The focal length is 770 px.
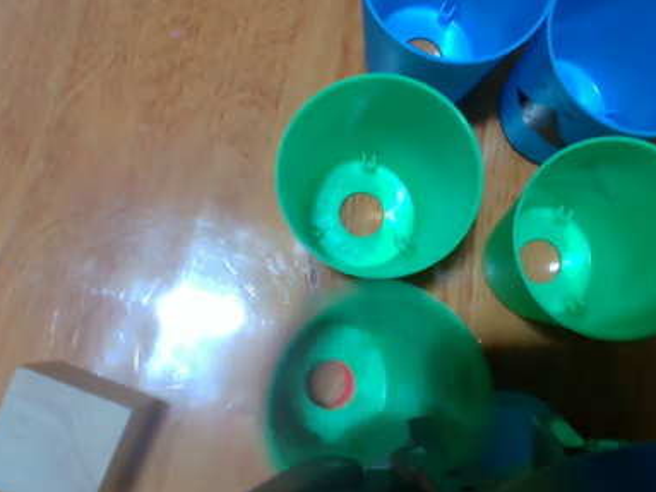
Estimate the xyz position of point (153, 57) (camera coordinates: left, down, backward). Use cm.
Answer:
(8.4, -9.1, -37.9)

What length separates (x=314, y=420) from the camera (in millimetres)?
357

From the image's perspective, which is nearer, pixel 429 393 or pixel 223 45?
pixel 429 393

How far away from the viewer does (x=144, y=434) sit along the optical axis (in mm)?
359

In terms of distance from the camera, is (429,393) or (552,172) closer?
(552,172)

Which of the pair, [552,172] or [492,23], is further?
[492,23]

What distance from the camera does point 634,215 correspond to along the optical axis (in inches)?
13.06

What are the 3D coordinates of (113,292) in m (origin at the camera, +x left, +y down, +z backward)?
(0.100, 0.022, -0.366)

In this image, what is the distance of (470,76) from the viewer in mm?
308

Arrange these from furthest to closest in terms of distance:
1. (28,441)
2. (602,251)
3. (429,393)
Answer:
(602,251) → (429,393) → (28,441)

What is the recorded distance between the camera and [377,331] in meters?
0.361

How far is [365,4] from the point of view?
0.290 metres

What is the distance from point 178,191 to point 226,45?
0.247ft

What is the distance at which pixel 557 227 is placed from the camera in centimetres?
37.5

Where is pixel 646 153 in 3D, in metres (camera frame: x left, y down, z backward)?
(-0.120, -0.035, -0.290)

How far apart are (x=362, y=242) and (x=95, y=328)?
0.131 meters

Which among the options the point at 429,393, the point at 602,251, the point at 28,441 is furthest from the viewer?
the point at 602,251

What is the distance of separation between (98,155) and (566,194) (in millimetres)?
220

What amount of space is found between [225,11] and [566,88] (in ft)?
0.578

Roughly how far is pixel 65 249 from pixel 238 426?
11.6 centimetres

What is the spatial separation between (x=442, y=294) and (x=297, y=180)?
0.098 m

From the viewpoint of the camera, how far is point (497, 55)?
295 mm

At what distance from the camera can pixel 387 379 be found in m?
0.363
